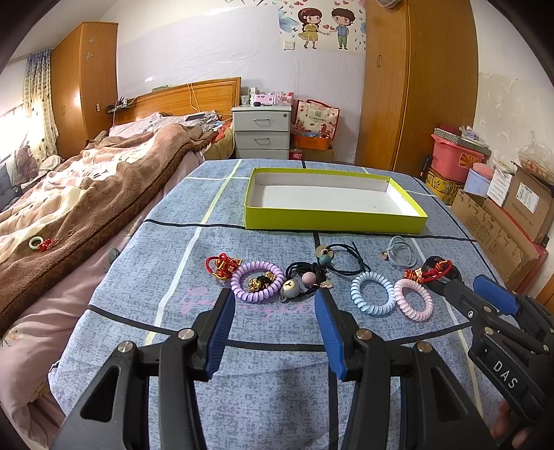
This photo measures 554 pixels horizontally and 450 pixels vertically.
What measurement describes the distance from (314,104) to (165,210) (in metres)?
1.61

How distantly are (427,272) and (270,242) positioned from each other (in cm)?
19.7

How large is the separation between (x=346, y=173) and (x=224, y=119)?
1.54 metres

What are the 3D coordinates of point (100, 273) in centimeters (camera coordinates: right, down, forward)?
(-39.4, 8.1, 36.3)

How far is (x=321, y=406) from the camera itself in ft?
0.38

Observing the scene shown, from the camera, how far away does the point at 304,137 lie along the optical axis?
59.98 inches

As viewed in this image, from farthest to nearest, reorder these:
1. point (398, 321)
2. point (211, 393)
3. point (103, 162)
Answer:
point (103, 162)
point (398, 321)
point (211, 393)

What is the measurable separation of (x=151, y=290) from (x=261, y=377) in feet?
0.46

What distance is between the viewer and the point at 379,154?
1.18 m

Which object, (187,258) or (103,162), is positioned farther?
(103,162)

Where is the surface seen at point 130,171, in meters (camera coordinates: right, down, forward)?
(-0.494, -0.230, 0.590)

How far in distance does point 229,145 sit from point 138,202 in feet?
3.10

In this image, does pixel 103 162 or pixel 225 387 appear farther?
pixel 103 162

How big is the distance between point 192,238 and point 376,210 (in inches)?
11.28

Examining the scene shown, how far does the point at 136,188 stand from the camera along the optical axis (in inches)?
21.25

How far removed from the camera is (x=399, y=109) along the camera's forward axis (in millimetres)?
843

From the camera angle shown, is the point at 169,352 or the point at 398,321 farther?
the point at 398,321

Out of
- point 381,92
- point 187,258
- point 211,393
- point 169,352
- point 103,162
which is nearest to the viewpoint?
point 169,352

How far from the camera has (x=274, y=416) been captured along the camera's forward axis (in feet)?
0.36

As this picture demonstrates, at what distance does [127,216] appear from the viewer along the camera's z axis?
483mm

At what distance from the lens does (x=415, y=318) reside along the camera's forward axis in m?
0.17

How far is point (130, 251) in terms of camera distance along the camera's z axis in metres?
0.23

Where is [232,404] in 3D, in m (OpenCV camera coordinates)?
(-0.030, 0.119, 0.116)
